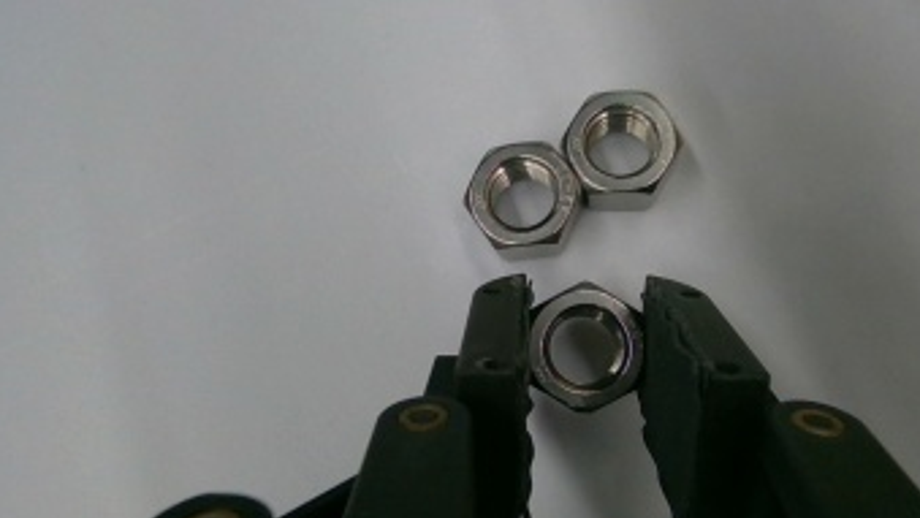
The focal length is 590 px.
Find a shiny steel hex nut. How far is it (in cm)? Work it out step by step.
Position in the image: (519, 164)
Edges: (490, 152), (560, 245)
Span in the image = √((560 − 490)² + (245 − 152)²) = 116 px
Real span ≈ 2.4 cm
Depth = focal length × real span / span in the image = 590 × 2.4 / 116 = 12.2 cm
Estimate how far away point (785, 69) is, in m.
0.124
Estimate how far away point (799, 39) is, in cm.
12.5
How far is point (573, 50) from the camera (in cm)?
13.1
